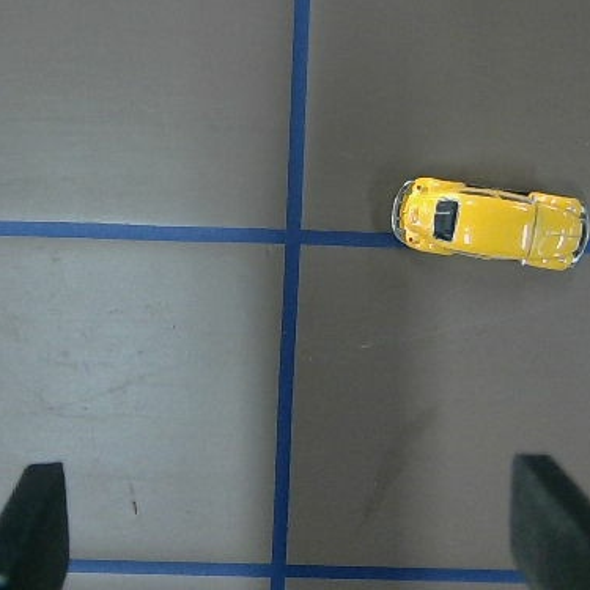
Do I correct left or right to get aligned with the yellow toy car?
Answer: Right.
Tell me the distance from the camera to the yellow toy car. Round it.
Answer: 45 centimetres.
